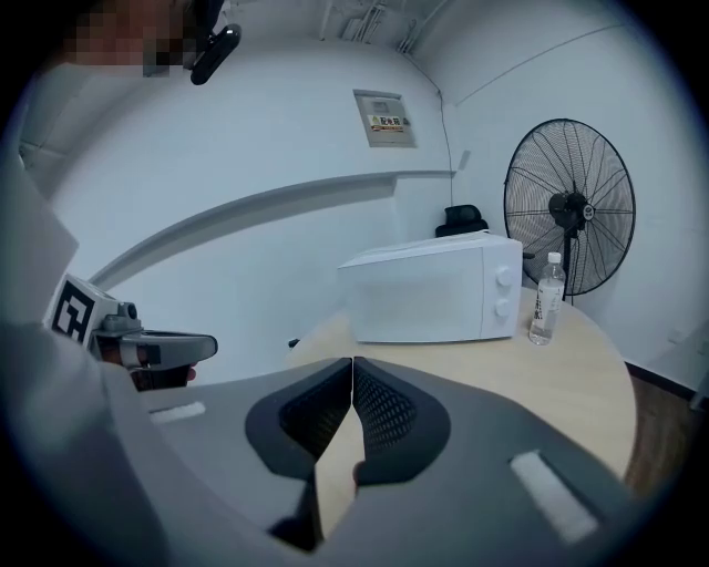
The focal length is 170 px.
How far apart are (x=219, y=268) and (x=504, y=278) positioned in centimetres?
145.0

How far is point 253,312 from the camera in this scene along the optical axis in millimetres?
1103

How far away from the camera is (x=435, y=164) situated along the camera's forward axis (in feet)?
3.842

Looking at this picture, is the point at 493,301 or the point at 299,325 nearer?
the point at 493,301

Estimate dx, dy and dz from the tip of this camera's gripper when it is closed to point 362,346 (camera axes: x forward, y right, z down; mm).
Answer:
(396, 33, 160)

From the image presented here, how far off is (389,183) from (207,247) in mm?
1459

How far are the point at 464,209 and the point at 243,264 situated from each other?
5.839ft

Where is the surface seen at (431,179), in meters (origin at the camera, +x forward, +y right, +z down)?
(1.228, 0.656, -0.840)

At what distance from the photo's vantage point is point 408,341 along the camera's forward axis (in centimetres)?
43.7

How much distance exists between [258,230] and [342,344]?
0.964 m

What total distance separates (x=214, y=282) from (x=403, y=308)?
126.3 cm

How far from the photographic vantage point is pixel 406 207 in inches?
48.41

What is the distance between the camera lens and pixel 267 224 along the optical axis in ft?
3.415

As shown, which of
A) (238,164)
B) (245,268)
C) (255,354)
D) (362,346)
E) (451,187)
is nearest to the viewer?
(362,346)

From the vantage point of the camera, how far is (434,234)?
52.20 inches

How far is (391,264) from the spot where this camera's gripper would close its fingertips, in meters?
0.311

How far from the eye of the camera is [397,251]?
43.7cm

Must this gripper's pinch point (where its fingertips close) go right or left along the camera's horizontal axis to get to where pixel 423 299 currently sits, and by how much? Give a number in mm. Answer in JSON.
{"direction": "right", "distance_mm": 175}

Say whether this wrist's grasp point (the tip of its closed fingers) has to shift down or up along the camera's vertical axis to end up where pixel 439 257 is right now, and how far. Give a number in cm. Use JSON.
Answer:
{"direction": "up", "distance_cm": 9.9}

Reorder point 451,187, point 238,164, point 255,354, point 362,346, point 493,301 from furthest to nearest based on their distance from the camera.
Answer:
point 451,187, point 255,354, point 238,164, point 362,346, point 493,301

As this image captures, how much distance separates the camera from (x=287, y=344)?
3.990ft

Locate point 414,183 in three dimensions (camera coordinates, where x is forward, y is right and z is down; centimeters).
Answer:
(119.9, 48.8, -77.0)

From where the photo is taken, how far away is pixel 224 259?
987 millimetres

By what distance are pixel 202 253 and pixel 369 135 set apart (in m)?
1.461

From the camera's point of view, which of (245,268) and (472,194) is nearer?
(245,268)

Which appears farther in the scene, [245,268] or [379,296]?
[245,268]

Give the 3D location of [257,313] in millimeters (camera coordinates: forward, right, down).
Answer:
(1114, -713, 262)
